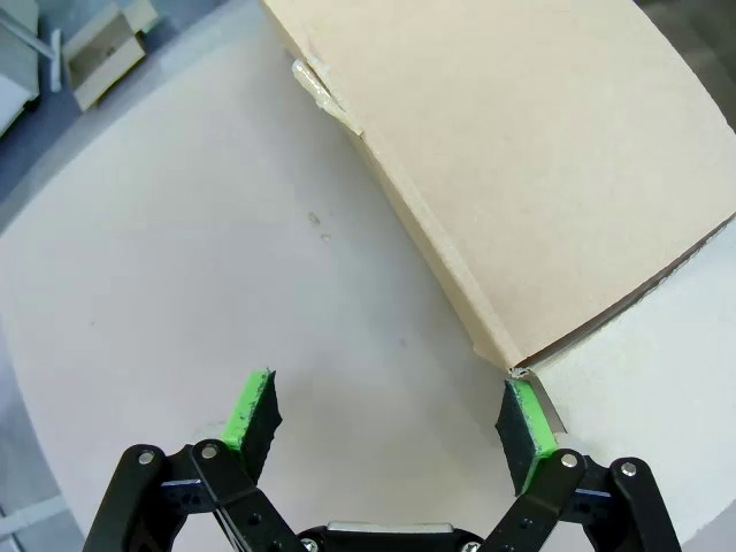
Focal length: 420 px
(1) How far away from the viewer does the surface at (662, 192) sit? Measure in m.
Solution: 0.124 m
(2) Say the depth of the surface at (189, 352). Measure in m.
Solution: 0.257 m
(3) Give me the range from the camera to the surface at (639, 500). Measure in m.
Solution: 0.076 m
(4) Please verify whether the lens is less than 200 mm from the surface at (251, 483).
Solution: yes
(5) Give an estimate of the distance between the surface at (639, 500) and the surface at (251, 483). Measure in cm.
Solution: 9.4 cm
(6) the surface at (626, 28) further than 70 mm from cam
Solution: yes
